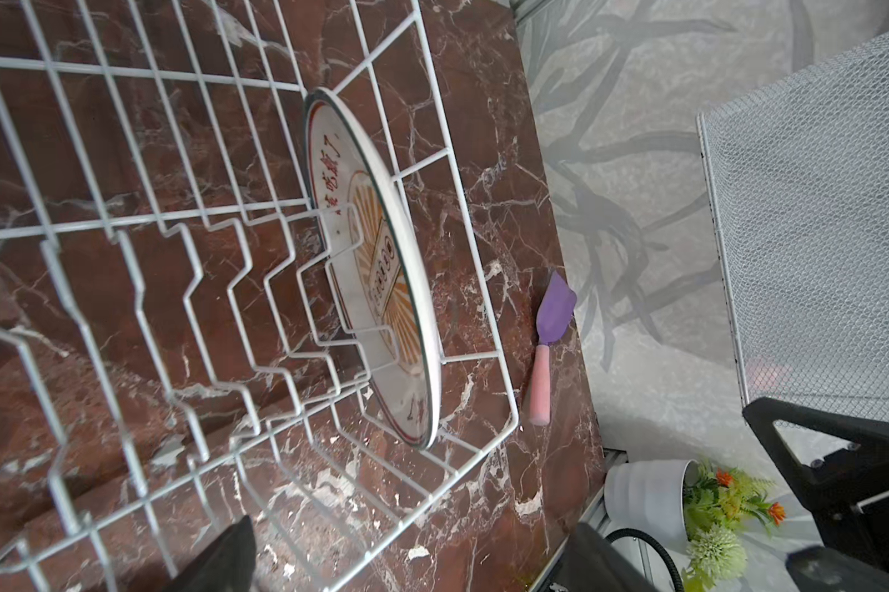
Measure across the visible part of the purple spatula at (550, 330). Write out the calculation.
Physical size ~ 20.2 cm
Edges: (531, 422), (562, 277)
Apparent size = sqrt((562 - 531)**2 + (422 - 277)**2) = 148 px
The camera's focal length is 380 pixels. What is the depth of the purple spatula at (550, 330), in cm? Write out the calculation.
Distance = focal length * physical size / apparent size = 380 * 20.2 / 148 = 51.9 cm
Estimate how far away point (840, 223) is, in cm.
42.1
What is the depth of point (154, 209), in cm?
24.4
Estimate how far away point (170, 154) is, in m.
0.253
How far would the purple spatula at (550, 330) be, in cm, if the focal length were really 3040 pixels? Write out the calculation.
Distance = focal length * physical size / apparent size = 3040 * 20.2 / 148 = 414.9 cm
